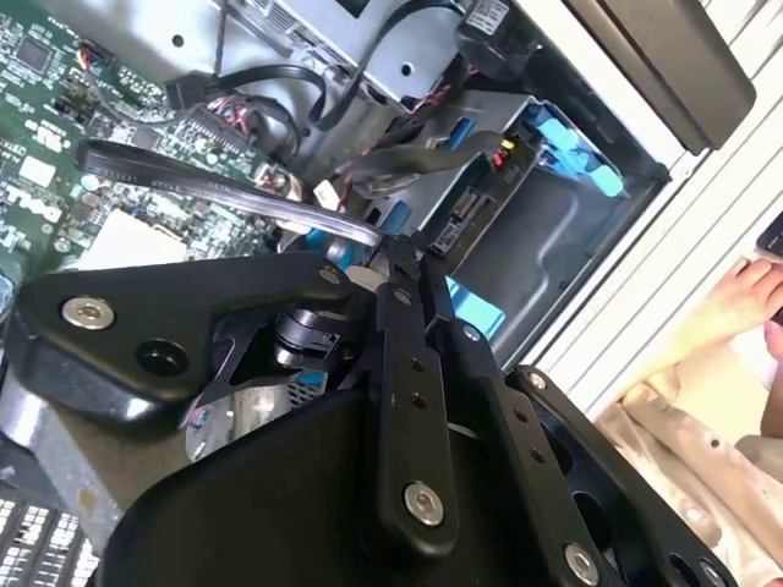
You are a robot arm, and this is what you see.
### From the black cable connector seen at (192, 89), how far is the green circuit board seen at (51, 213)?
about 10.8 centimeters

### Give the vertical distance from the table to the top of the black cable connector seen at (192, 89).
about 4.2 centimeters

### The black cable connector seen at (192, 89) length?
about 2.2 centimeters

